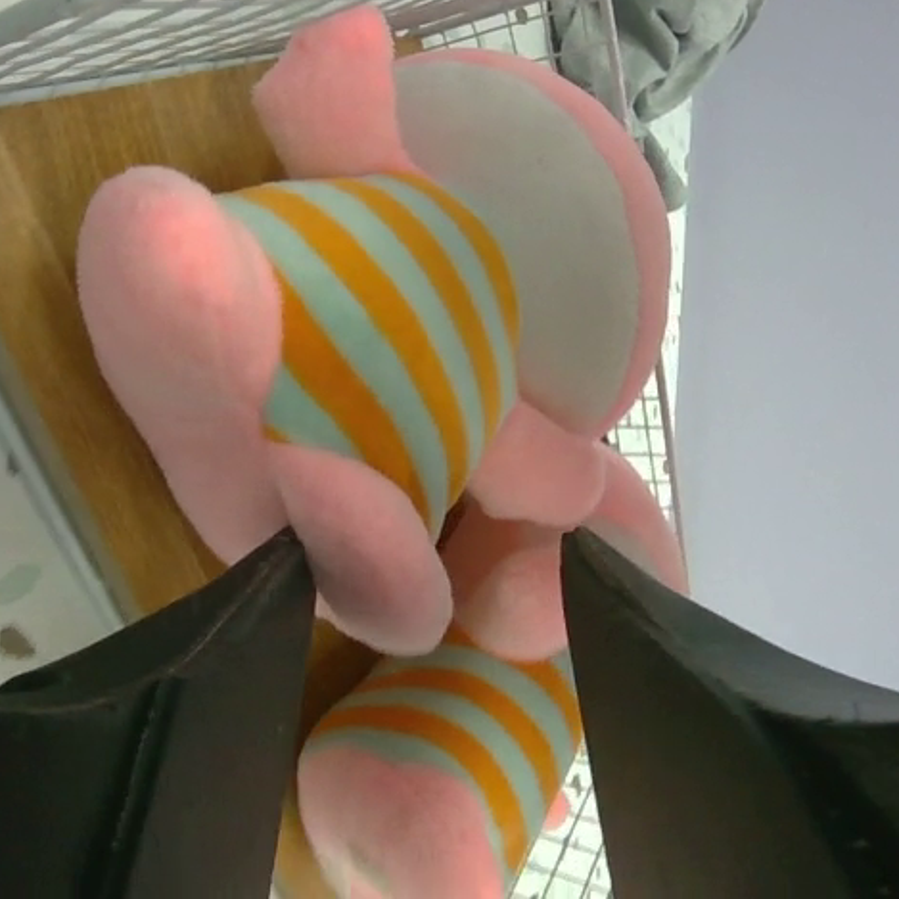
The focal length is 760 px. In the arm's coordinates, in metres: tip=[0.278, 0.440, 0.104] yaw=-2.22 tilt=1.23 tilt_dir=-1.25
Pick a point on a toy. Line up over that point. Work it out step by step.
Toy: pixel (301, 372)
Spot straight below the gripper: (176, 523)
Offset right in the picture ≈ -0.023 m (as if seen from straight overhead; perspective puts the point's pixel right of the landing spot)
Offset up in the picture ≈ 0.032 m
Picture right, in the arm's axes = (cos(yaw), sin(yaw)) = (cos(-2.22), sin(-2.22)) = (-0.605, -0.797)
Picture up, in the arm's axes = (-sin(yaw), cos(yaw)) = (0.797, -0.605)
Move = offset right · picture right + offset up · picture up = -0.023 · (-0.605, -0.797) + 0.032 · (0.797, -0.605) = (0.039, -0.001) m
Goal = tip + move = (0.278, 0.440) + (0.039, -0.001) = (0.317, 0.439) m
Length of the move = √(0.039² + (-0.001)²) = 0.039 m
Lined up before moving (within 0.02 m)? 0.039 ≥ 0.02, so no
